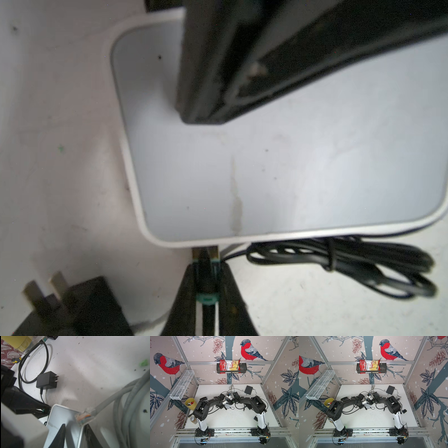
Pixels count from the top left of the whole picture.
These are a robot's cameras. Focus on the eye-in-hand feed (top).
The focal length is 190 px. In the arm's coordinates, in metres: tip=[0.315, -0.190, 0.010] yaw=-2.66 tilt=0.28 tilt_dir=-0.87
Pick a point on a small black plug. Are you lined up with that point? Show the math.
Small black plug: at (204, 271)
Where the gripper would land: (204, 273)
Error right in the picture ≈ 0.001 m
Error up in the picture ≈ 0.010 m
Picture right, in the arm's axes = (cos(yaw), sin(yaw)) = (cos(-2.66), sin(-2.66)) = (-0.886, -0.463)
Picture up, in the arm's axes = (-sin(yaw), cos(yaw)) = (0.463, -0.886)
Move = error right * picture right + error up * picture up = 0.001 * (-0.886, -0.463) + 0.010 * (0.463, -0.886) = (0.004, -0.009) m
Goal = tip + move = (0.315, -0.190) + (0.004, -0.009) = (0.319, -0.199) m
Distance to move = sqrt(0.004^2 + (-0.009)^2) = 0.010 m
Lined up (within 0.02 m)? 0.010 < 0.02, so yes
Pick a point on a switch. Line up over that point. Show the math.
Switch: at (288, 162)
Where the gripper would land: (204, 273)
Error right in the picture ≈ 0.030 m
Error up in the picture ≈ 0.057 m
Picture right, in the arm's axes = (cos(yaw), sin(yaw)) = (cos(-2.66), sin(-2.66)) = (-0.886, -0.463)
Picture up, in the arm's axes = (-sin(yaw), cos(yaw)) = (0.463, -0.886)
Move = error right * picture right + error up * picture up = 0.030 * (-0.886, -0.463) + 0.057 * (0.463, -0.886) = (0.000, -0.064) m
Goal = tip + move = (0.315, -0.190) + (0.000, -0.064) = (0.315, -0.254) m
Distance to move = sqrt(0.000^2 + (-0.064)^2) = 0.064 m
Already lined up (within 0.02 m)? 0.064 >= 0.02, so no
